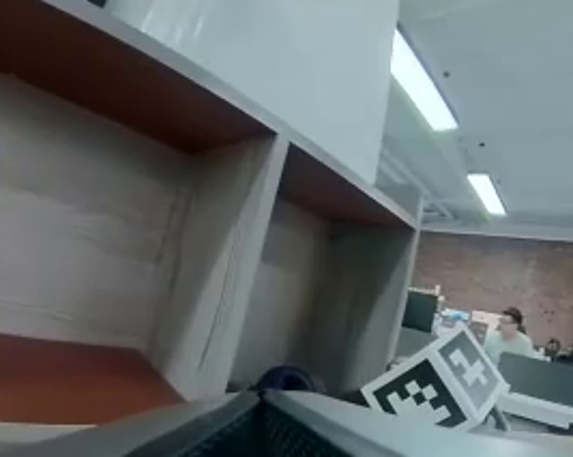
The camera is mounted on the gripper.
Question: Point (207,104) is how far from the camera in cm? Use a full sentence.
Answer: Relative to the camera, point (207,104) sits at a depth of 20.1 centimeters.

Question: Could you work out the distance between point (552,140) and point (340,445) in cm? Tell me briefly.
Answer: Straight-line distance, point (552,140) to point (340,445): 370.2 centimeters.

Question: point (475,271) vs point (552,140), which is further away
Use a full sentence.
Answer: Between point (475,271) and point (552,140), the greater distance from the camera belongs to point (475,271).

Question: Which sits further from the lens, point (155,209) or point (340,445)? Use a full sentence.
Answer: Checking point (340,445) against point (155,209), the farther from the camera turns out to be point (155,209).

